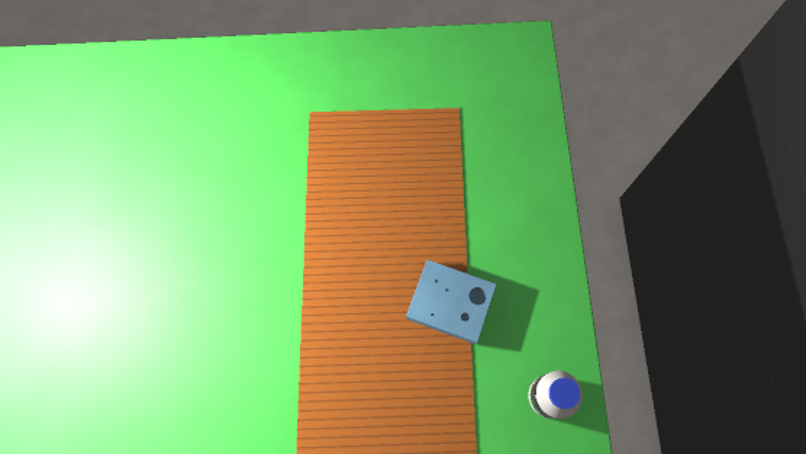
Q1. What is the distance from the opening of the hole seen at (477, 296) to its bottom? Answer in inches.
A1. 0.8

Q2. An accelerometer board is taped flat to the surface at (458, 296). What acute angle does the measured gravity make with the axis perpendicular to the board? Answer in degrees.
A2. 0

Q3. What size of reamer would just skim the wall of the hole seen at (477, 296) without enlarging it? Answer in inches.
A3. 0.8

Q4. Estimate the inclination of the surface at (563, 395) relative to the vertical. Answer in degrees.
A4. 89

